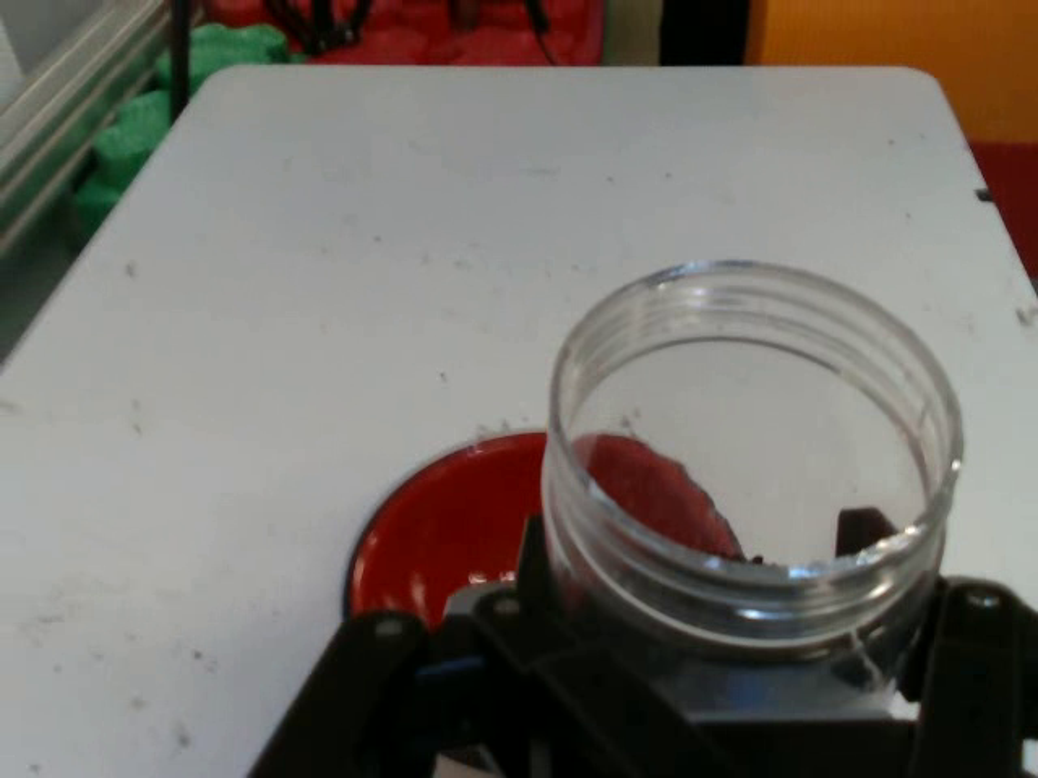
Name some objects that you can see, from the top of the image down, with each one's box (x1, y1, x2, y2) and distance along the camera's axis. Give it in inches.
green foam block: [156, 24, 290, 94]; 38.6 in
green foam block: [94, 91, 170, 188]; 33.5 in
green foam block: [73, 173, 123, 235]; 33.7 in
red plate: [347, 433, 545, 626]; 16.5 in

